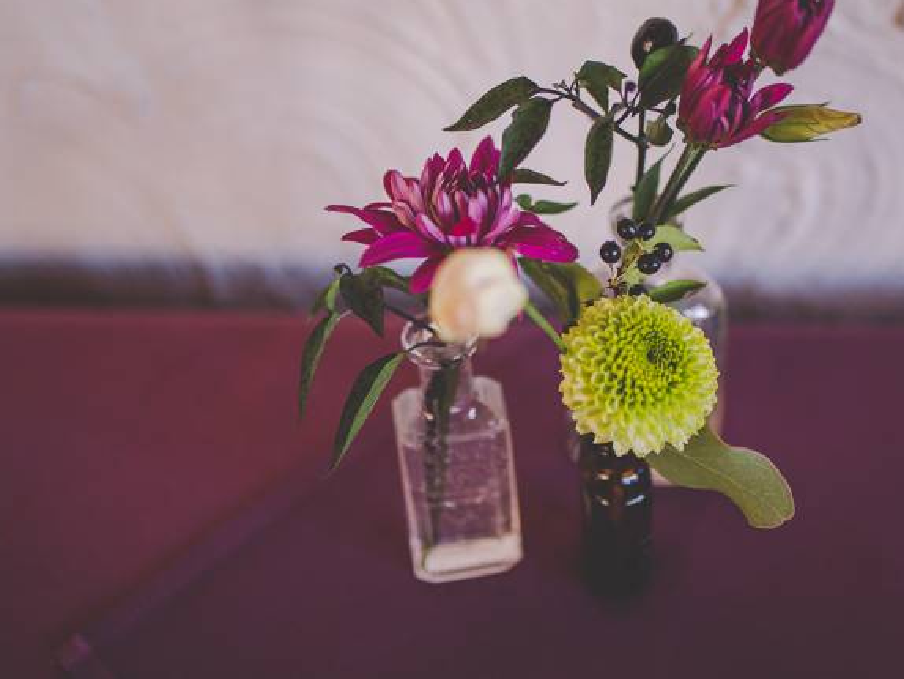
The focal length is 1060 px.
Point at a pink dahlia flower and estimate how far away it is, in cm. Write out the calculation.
Location: (451, 216)
Edge pixels: (331, 210), (558, 232)
Apparent size = √((558 - 331)² + (232 - 210)²) = 228 px
Physical size ≈ 8.1 cm
Distance = focal length · physical size / apparent size = 1060 · 8.1 / 228 = 37.7 cm
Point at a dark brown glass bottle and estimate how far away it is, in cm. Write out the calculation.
Location: (615, 519)
Edge pixels: (608, 446), (621, 593)
Apparent size = √((621 - 608)² + (593 - 446)²) = 148 px
Physical size ≈ 6.4 cm
Distance = focal length · physical size / apparent size = 1060 · 6.4 / 148 = 45.8 cm
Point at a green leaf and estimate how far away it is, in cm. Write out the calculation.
Location: (729, 476)
Edge pixels: (665, 446), (794, 508)
Apparent size = √((794 - 665)² + (508 - 446)²) = 143 px
Physical size ≈ 5.4 cm
Distance = focal length · physical size / apparent size = 1060 · 5.4 / 143 = 40.0 cm
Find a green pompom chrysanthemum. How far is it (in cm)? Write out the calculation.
Location: (637, 375)
Edge pixels: (580, 319), (695, 432)
Apparent size = √((695 - 580)² + (432 - 319)²) = 161 px
Physical size ≈ 5.7 cm
Distance = focal length · physical size / apparent size = 1060 · 5.7 / 161 = 37.5 cm
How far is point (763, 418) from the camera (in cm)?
58.4
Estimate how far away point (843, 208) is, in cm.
64.1
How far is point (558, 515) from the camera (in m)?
0.531
